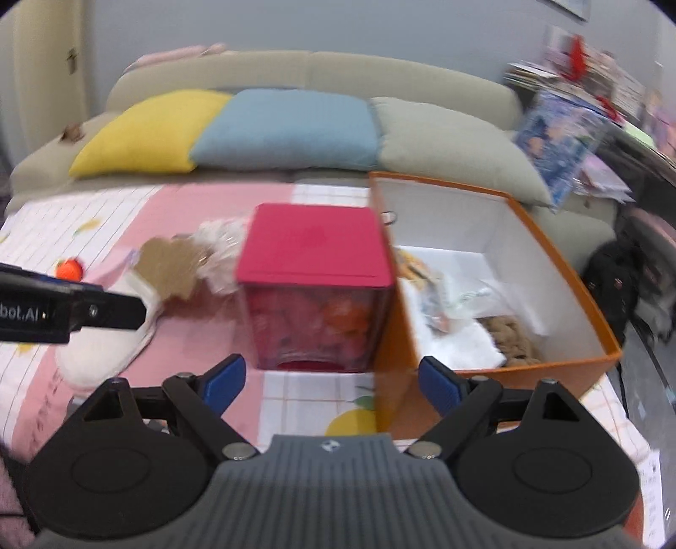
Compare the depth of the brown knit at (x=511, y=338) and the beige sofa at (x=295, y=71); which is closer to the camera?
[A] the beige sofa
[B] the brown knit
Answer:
B
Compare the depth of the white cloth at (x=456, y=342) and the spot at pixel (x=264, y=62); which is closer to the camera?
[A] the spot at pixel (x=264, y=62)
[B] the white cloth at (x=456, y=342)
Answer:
B
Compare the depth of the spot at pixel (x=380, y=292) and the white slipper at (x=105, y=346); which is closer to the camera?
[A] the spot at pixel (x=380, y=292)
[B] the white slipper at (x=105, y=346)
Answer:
A
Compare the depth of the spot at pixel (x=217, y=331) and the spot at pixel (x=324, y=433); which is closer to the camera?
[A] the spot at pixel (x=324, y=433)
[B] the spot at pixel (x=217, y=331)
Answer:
A
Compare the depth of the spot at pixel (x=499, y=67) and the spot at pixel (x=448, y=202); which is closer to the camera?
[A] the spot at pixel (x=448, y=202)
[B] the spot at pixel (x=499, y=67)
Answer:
A
